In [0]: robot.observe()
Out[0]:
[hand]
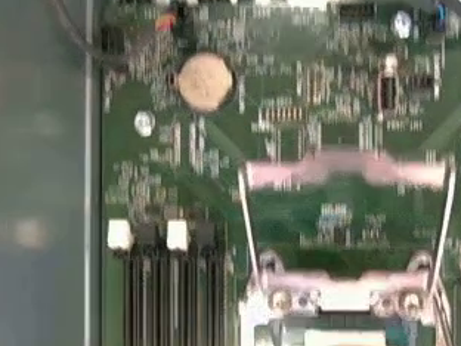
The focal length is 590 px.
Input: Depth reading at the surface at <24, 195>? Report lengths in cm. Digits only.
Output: 17.8
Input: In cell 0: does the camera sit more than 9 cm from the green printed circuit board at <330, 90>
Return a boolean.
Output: true
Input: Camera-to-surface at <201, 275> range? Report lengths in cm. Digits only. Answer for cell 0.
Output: 21.7
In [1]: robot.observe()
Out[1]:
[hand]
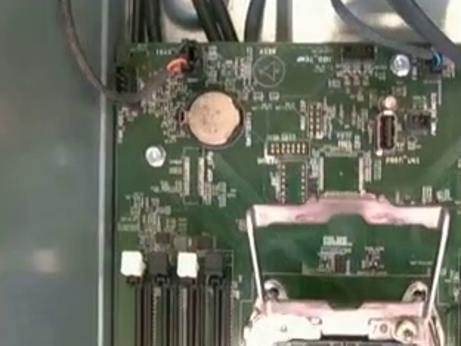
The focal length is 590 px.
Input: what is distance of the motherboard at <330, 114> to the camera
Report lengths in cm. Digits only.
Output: 22.3
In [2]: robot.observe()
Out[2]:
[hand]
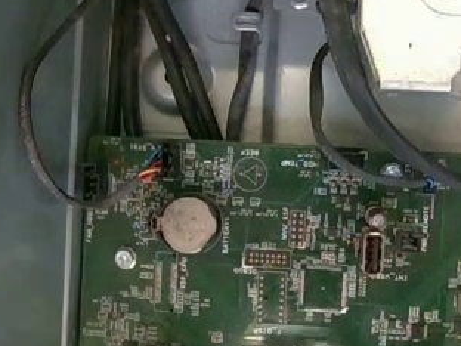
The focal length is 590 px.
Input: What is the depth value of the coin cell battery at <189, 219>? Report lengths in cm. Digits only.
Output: 21.0
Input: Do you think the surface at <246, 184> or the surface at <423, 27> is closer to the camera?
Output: surface at <423, 27>
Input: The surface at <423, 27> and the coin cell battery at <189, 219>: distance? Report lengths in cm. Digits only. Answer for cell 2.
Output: 11.4
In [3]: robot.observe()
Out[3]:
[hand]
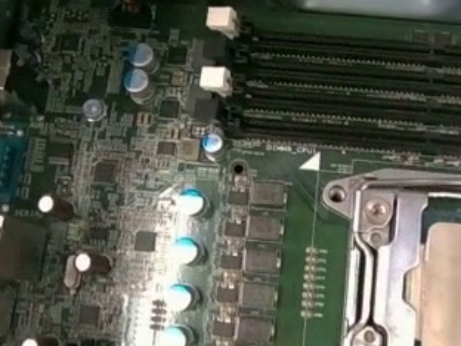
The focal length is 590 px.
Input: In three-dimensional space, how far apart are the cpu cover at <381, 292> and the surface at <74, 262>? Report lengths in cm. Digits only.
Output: 9.3
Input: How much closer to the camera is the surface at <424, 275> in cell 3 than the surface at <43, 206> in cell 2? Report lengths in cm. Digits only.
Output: 3.1
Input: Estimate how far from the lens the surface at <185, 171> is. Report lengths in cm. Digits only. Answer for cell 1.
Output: 23.2
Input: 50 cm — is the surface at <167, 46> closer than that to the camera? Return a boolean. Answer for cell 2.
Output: true
